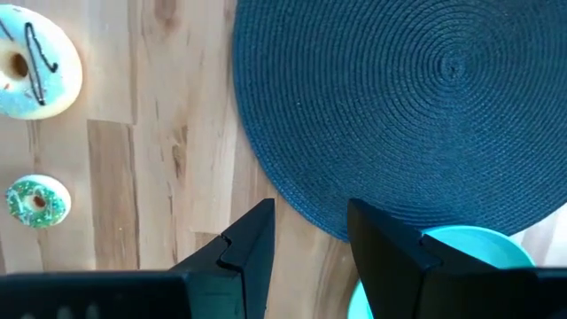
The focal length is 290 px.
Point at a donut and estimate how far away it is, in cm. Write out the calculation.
Pixel: (38, 198)
Opposite edges: (38, 175), (38, 227)
Apparent size = 227 - 175 = 52 px
Physical size ≈ 4.8 cm
Distance from the camera = focal length * physical size / apparent size = 290 * 4.8 / 52 = 26.8 cm
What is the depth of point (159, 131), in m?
0.261
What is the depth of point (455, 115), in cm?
26.5
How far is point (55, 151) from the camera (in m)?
0.262
